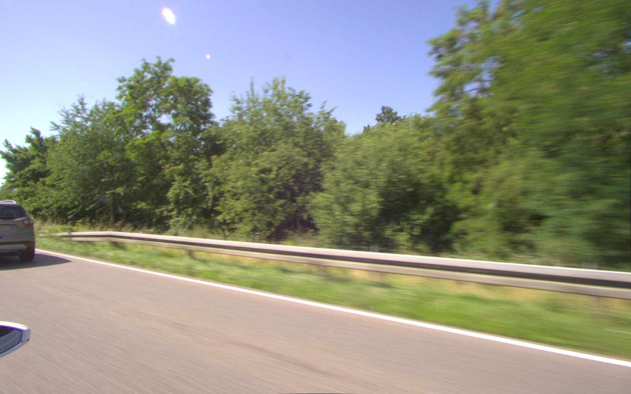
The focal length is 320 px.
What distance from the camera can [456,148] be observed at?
17210mm

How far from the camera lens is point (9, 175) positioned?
85.6 ft

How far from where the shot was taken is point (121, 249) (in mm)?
10062

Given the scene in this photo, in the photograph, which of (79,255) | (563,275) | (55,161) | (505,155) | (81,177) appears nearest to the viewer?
(79,255)

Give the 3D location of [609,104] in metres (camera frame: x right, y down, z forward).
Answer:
(6.24, -2.02, 6.85)

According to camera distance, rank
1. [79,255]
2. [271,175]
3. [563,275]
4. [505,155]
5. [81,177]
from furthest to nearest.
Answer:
[81,177] > [271,175] > [505,155] > [563,275] > [79,255]

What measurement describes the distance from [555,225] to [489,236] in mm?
4493

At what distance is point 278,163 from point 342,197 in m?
4.51

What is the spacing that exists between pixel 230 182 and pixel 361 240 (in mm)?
9606

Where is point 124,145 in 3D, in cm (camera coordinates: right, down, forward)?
(-1384, -397, 2336)

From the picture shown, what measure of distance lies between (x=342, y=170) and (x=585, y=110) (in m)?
10.0

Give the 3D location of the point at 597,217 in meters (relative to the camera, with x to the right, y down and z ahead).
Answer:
(7.17, 0.36, 8.21)

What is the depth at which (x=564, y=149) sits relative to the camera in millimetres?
9897

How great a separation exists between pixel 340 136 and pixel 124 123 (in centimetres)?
1586

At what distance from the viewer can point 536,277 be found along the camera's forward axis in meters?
11.2

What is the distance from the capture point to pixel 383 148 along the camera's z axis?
14.9 metres

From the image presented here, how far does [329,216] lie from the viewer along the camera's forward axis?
48.6 ft

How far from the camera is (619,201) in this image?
768 centimetres

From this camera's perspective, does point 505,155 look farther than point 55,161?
No

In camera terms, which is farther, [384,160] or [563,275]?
[384,160]

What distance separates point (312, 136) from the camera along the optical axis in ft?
64.6

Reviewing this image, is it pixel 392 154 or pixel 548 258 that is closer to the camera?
pixel 548 258

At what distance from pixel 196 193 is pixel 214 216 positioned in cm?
219
